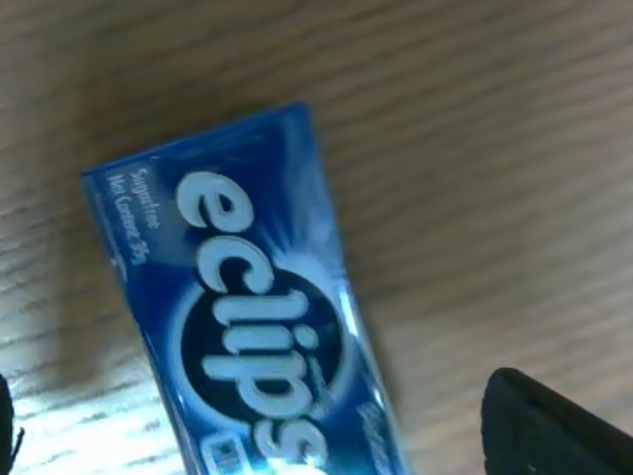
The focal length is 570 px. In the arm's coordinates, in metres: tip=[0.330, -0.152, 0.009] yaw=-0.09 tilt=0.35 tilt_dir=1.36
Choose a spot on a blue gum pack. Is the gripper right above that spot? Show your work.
Blue gum pack: at (245, 331)
Spot straight below the gripper: (237, 416)
Gap right in the picture ~ 0.002 m
Gap up in the picture ~ 0.015 m
Picture right, in the arm's axes = (cos(yaw), sin(yaw)) = (cos(-0.09), sin(-0.09)) = (0.996, -0.090)
Picture up, in the arm's axes = (-sin(yaw), cos(yaw)) = (0.090, 0.996)
Move = gap right * picture right + gap up * picture up = 0.002 * (0.996, -0.090) + 0.015 * (0.090, 0.996) = (0.003, 0.015) m
Goal = tip + move = (0.330, -0.152) + (0.003, 0.015) = (0.333, -0.137) m
Distance to move = sqrt(0.003**2 + 0.015**2) = 0.015 m
Lined up (within 0.02 m)? 0.015 < 0.02, so yes
